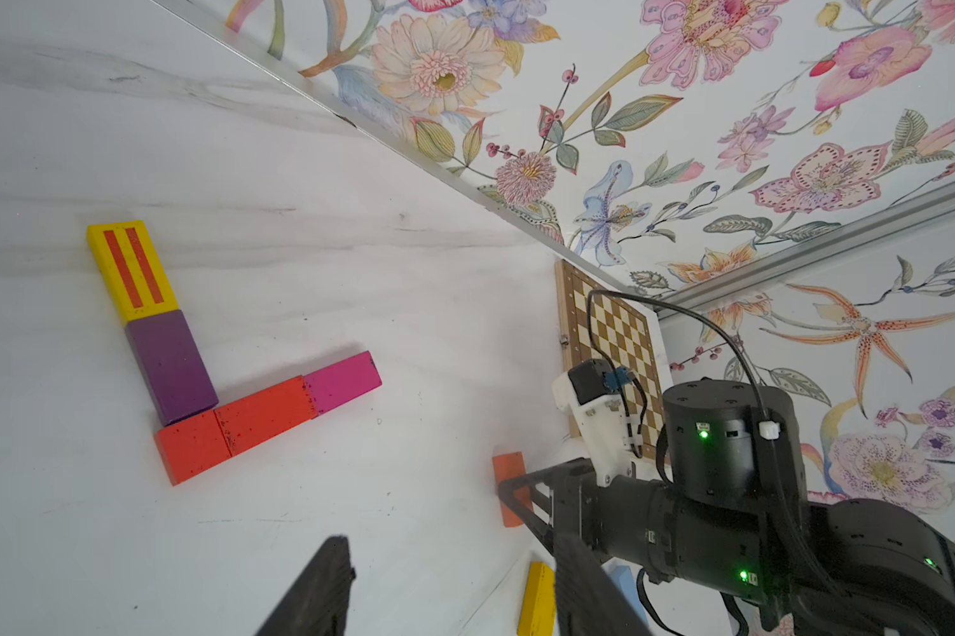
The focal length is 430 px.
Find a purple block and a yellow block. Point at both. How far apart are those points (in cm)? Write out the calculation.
Purple block: pixel (160, 338), depth ~ 25.1 cm
Yellow block: pixel (135, 277), depth ~ 25.2 cm
Gap across the image ~ 3.7 cm
Depth gap = 25.2 - 25.1 = 0.1 cm
Straight-line distance = sqrt(gap across the image**2 + depth gap**2) = sqrt(3.7**2 + 0.1**2) = 3.7 cm
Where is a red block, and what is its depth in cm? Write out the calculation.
Location: (266, 413)
Edges: (257, 392), (274, 436)
Span in pixels = sqrt((274 - 257)**2 + (436 - 392)**2) = 47 px
Actual span ~ 2.9 cm
Depth = focal length * actual span / span in pixels = 430 * 2.9 / 47 = 26.5 cm
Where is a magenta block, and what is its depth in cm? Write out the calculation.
Location: (347, 378)
Edges: (311, 395), (376, 369)
Span in pixels = sqrt((376 - 311)**2 + (395 - 369)**2) = 70 px
Actual span ~ 5.5 cm
Depth = focal length * actual span / span in pixels = 430 * 5.5 / 70 = 33.8 cm
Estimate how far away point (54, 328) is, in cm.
23.1
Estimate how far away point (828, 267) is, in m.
0.713
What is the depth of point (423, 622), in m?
0.313
